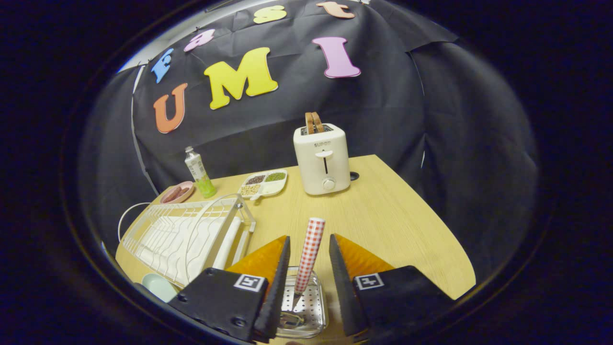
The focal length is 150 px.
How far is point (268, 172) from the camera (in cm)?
56.6
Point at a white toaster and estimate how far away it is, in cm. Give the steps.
Position in the image: (322, 156)
Endpoints: (298, 162), (347, 155)
Apparent size = sqrt((347 - 298)^2 + (162 - 155)^2) = 49 px
True size: about 11.1 cm
Distance from the camera = focal length * true size / apparent size = 150 * 11.1 / 49 = 34.0 cm
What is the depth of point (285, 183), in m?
0.494
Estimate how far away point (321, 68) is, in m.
0.507
